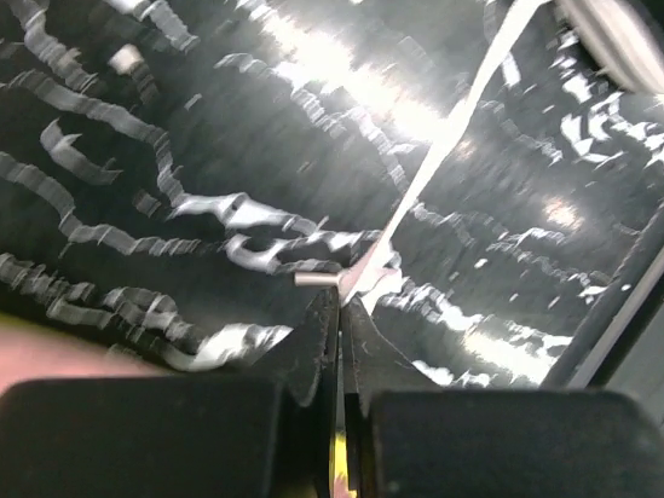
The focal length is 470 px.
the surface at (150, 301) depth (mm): 199
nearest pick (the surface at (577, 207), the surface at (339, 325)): surface at (339, 325)
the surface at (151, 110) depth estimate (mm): 176
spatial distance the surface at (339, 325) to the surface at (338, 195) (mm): 97
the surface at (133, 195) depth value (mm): 184
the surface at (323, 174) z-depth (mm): 198
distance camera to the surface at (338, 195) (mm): 202
